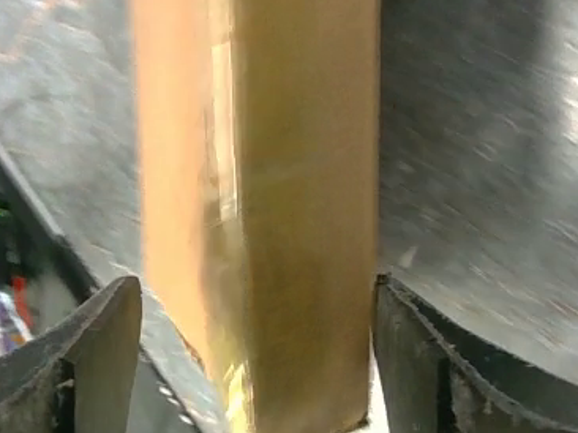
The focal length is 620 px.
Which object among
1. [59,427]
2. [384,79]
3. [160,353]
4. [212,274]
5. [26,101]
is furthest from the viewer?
[26,101]

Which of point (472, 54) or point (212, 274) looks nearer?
point (212, 274)

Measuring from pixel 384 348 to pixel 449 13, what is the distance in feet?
0.302

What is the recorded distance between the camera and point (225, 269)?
0.132 metres

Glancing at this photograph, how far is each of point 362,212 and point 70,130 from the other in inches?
9.78

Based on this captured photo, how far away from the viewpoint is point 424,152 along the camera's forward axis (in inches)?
7.13

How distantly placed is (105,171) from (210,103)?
20.9cm

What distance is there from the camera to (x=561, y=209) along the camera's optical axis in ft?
0.513

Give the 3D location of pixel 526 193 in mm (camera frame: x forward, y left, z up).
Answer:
(162, -61, 6)

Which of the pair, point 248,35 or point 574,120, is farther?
point 574,120

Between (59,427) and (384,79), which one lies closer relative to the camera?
(59,427)

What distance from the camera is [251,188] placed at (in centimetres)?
12.6

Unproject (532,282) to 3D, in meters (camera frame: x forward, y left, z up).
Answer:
(0.165, -0.064, -0.017)

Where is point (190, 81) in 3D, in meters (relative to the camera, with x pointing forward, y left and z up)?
(0.140, 0.023, 0.031)

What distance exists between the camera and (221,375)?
0.461ft

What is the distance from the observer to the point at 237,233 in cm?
12.8

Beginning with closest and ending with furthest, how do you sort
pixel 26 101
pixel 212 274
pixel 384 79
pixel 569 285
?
pixel 212 274 < pixel 569 285 < pixel 384 79 < pixel 26 101

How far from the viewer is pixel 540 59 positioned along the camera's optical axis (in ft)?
0.501

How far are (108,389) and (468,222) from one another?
11.0cm

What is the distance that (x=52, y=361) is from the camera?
0.301 feet

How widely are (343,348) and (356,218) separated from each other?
0.030 metres

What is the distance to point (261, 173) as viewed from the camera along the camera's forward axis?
0.126 m
